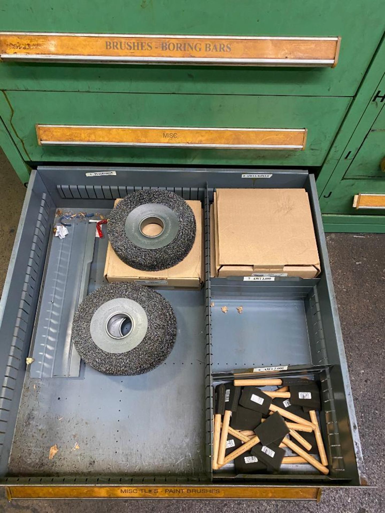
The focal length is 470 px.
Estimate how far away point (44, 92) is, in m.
0.89
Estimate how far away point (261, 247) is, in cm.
97.2
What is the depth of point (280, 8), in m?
0.77
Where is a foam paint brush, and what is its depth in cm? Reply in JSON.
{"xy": [218, 421], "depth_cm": 96.1}
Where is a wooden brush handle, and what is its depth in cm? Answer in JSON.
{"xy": [319, 438], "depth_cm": 94.4}
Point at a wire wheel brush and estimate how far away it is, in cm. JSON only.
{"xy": [124, 329], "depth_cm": 100.4}
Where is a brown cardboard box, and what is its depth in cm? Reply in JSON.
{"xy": [264, 233], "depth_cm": 98.8}
